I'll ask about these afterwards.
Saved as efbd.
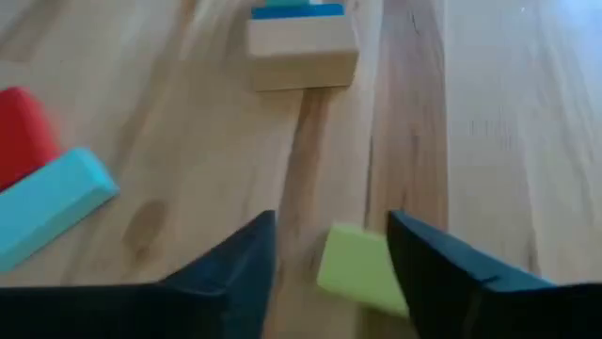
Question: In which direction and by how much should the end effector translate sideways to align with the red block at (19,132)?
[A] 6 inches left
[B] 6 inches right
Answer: A

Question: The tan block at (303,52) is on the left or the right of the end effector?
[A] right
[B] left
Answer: B

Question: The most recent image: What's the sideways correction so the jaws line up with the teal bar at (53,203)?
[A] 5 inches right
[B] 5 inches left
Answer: B

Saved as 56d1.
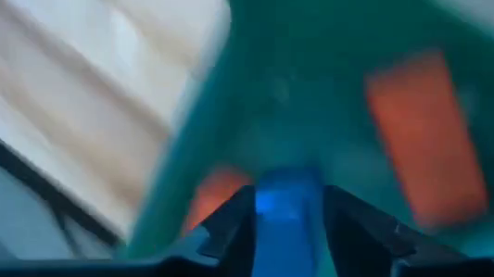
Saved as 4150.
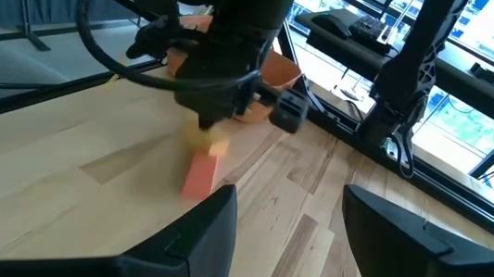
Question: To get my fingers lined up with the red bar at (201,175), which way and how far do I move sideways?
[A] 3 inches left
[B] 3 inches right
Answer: A

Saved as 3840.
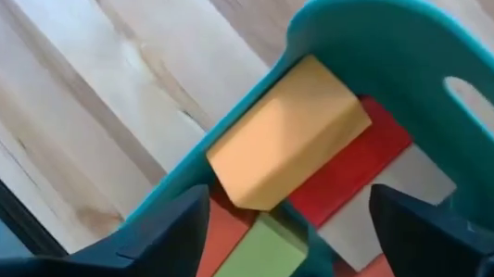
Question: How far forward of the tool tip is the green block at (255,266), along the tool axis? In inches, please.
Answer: 1 inch

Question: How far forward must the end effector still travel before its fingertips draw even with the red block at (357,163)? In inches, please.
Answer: 1 inch

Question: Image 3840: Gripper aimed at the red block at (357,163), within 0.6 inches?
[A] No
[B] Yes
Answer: A

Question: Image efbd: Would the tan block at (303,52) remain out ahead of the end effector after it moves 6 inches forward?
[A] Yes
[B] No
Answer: B

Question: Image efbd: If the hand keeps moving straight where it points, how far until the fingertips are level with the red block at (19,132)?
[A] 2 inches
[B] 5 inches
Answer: A

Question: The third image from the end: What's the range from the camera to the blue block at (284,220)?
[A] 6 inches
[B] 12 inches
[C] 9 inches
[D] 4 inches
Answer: D

